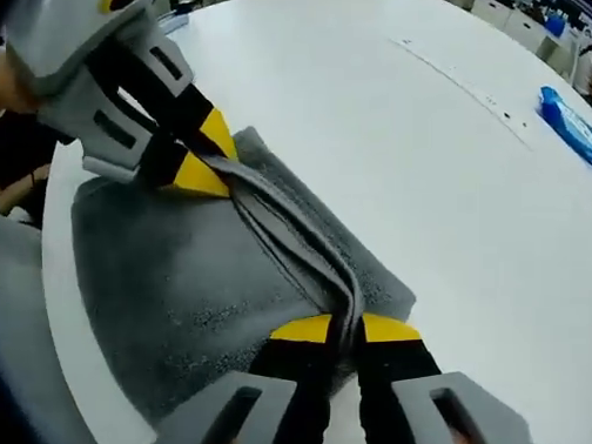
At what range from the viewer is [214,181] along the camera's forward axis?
147 mm

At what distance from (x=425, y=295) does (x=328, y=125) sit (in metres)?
0.160

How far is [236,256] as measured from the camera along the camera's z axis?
14.3 cm

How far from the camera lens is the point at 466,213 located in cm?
16.1

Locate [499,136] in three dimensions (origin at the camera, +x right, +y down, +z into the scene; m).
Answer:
(0.224, -0.094, 0.196)

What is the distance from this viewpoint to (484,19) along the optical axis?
1219mm

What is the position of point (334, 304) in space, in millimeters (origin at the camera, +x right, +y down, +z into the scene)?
(19, 44, 125)

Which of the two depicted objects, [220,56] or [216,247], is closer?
[216,247]

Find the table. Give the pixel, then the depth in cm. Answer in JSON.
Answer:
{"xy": [443, 166], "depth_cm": 18.1}

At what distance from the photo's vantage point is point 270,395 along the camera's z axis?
0.054 metres

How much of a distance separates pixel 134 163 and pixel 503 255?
25.0 cm

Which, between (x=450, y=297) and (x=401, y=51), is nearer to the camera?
(x=450, y=297)

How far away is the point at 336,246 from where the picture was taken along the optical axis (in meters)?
0.141

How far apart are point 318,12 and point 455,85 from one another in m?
0.312

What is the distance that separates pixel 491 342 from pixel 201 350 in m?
0.185

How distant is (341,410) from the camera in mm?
114

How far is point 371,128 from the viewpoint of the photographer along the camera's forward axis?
0.665 feet

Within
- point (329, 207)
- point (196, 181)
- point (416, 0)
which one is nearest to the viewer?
point (196, 181)
